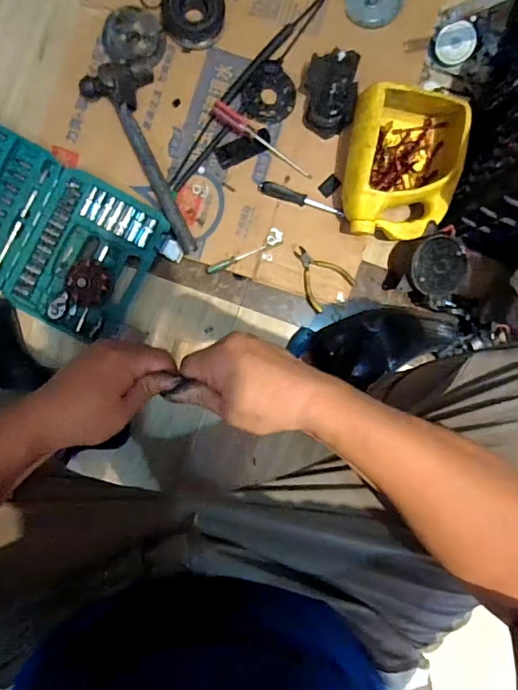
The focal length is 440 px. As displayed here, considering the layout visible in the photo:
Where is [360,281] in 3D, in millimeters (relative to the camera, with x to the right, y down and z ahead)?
(184, -114, 800)

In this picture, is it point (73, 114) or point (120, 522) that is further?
point (73, 114)

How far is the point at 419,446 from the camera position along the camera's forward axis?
0.310 m

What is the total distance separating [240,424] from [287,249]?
0.495 metres

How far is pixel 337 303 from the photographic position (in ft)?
2.587

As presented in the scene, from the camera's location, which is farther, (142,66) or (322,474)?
(142,66)

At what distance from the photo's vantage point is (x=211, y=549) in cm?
37.4

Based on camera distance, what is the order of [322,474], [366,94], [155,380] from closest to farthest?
[155,380] < [322,474] < [366,94]

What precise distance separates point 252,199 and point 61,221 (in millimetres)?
326

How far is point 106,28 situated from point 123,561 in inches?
33.36

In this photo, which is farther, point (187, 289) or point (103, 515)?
point (187, 289)

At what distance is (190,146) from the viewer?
78.0cm

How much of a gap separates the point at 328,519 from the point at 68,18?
896 mm

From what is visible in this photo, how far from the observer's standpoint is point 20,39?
772 millimetres

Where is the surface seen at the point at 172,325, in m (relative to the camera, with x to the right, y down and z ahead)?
(-0.152, -0.035, 0.774)

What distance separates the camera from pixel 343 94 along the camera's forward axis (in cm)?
72.8

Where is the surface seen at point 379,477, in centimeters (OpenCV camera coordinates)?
(8.6, 9.5, 31.5)

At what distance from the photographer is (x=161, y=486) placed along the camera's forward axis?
2.467ft

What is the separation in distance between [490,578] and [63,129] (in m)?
0.869

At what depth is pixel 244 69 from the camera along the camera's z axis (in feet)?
2.559

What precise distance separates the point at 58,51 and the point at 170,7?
208mm

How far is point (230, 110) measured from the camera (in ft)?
2.474

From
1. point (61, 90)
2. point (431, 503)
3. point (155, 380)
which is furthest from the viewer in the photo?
point (61, 90)
